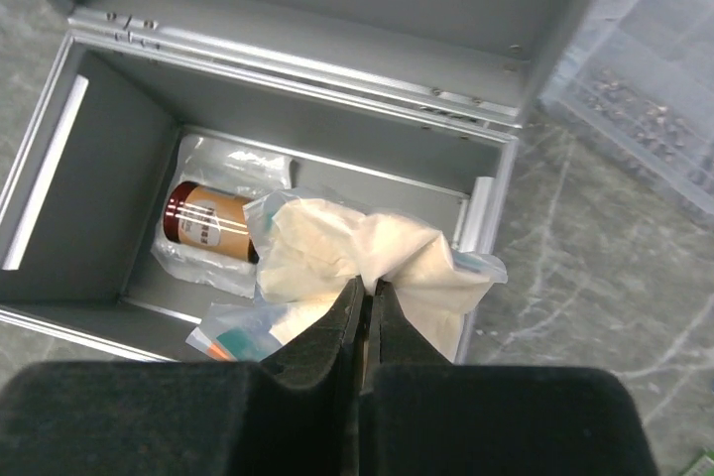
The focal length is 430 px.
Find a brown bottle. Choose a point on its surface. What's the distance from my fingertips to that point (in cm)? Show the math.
Where the fingertips would meet: pixel (370, 290), depth ≈ 14.9 cm
Brown bottle: pixel (202, 212), depth ≈ 28.0 cm
Ahead = object depth - fingertip depth = 28.0 - 14.9 = 13.1 cm
Right of the fingertips ≈ -11.5 cm
Down from the fingertips ≈ -3.4 cm
Straight-line distance = sqrt(ahead^2 + right^2 + down^2) = sqrt(13.1^2 + (-11.5)^2 + (-3.4)^2) = 17.8 cm
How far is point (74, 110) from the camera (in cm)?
24.1
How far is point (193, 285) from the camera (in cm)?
33.1
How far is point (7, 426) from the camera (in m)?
0.030
